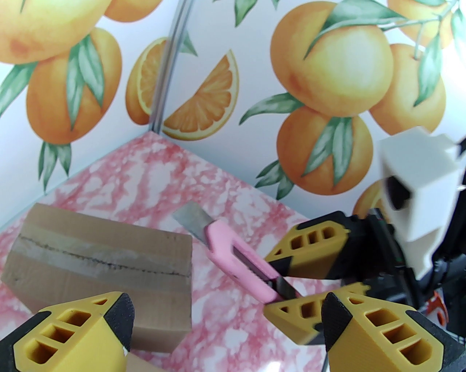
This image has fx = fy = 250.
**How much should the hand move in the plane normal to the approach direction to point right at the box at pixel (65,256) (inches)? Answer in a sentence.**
In the gripper's own frame, pointing the fingers straight at the box at pixel (65,256) calls for a shift of 7 in left and 4 in down.

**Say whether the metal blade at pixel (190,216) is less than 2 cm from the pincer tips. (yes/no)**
no

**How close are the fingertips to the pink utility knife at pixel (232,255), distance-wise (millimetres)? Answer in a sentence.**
From the end effector fingertips to the pink utility knife at pixel (232,255) it is 31 mm.

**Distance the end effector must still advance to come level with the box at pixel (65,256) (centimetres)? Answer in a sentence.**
The fingertips would come level with the box at pixel (65,256) after a forward move of 11 cm.

